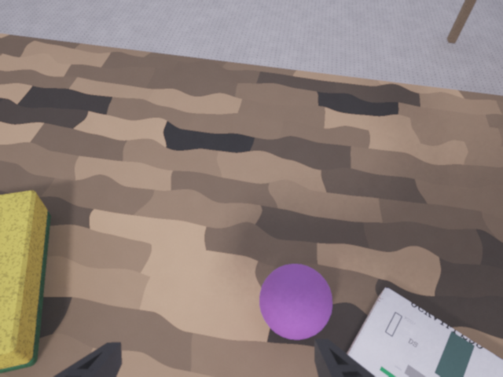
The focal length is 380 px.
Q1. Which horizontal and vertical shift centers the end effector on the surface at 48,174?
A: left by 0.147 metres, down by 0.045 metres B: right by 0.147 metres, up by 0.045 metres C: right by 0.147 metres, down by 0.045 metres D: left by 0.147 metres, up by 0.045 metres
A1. D

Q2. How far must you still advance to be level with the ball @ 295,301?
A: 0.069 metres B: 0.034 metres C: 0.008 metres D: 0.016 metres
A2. A

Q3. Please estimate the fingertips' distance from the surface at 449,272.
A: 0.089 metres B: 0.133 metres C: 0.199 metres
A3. C

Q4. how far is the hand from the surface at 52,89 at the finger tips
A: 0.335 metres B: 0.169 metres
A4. A

